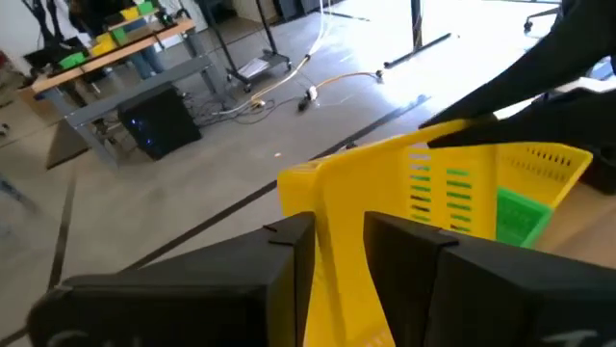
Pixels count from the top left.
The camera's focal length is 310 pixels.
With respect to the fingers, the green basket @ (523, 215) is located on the right.
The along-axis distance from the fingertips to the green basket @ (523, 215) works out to 23.6 cm.
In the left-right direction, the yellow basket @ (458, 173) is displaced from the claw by 8.0 cm to the right.
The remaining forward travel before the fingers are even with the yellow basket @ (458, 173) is 8.2 cm.
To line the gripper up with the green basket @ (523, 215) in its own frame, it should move 24.3 cm to the right and 11.4 cm down.
